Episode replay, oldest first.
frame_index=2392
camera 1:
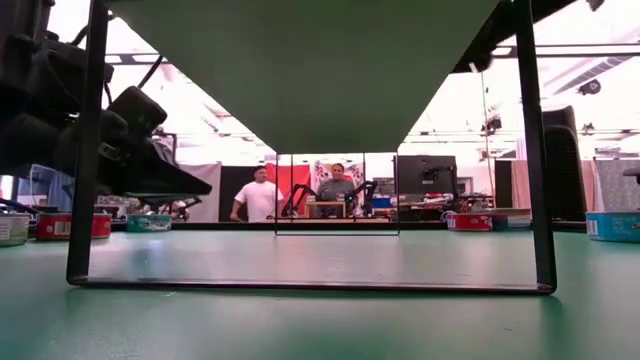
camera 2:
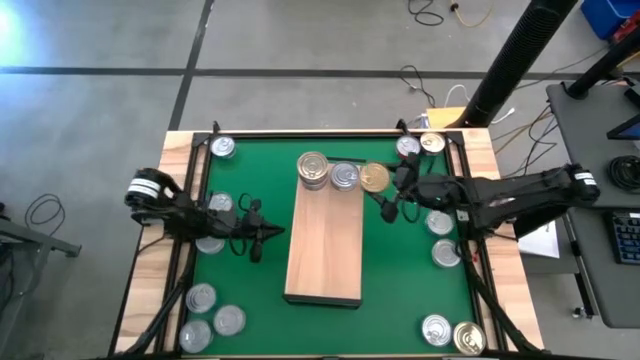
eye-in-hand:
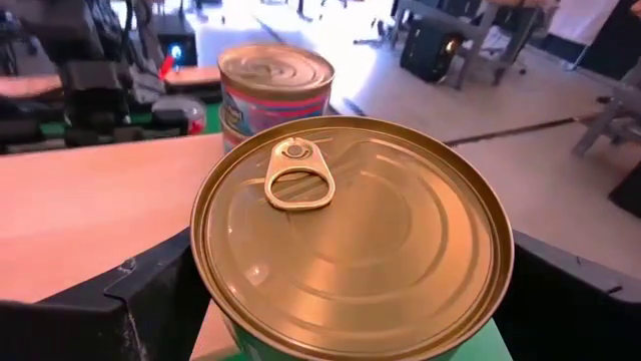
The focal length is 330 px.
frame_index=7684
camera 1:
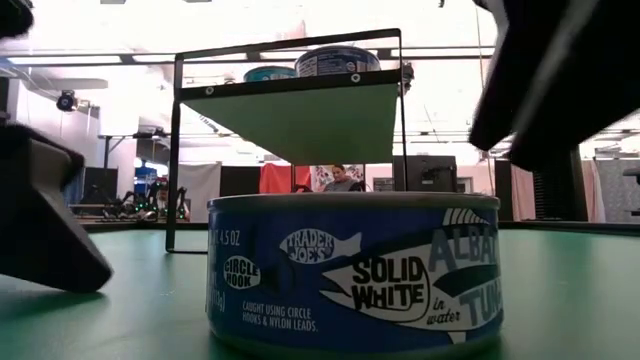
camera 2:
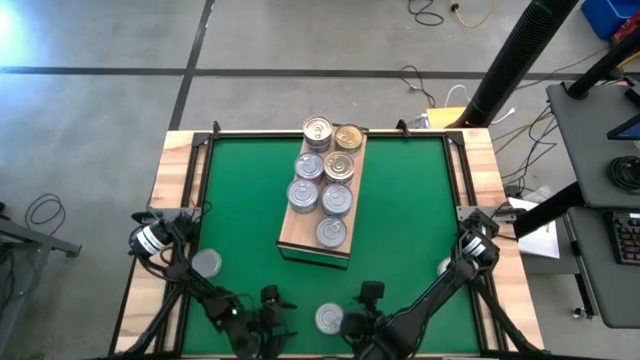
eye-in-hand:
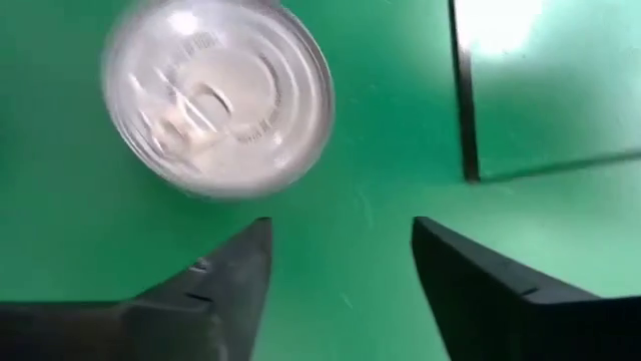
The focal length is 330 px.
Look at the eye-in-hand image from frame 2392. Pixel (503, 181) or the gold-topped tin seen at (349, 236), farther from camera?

pixel (503, 181)

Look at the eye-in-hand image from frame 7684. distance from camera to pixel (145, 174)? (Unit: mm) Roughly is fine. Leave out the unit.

144

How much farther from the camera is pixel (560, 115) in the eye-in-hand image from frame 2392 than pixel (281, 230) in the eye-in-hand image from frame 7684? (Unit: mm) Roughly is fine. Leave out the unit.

2885

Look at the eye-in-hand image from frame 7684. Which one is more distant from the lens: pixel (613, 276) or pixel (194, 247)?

pixel (613, 276)

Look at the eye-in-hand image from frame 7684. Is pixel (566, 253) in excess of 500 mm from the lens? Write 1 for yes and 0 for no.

0

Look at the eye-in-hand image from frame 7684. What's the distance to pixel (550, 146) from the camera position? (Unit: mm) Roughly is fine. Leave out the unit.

239

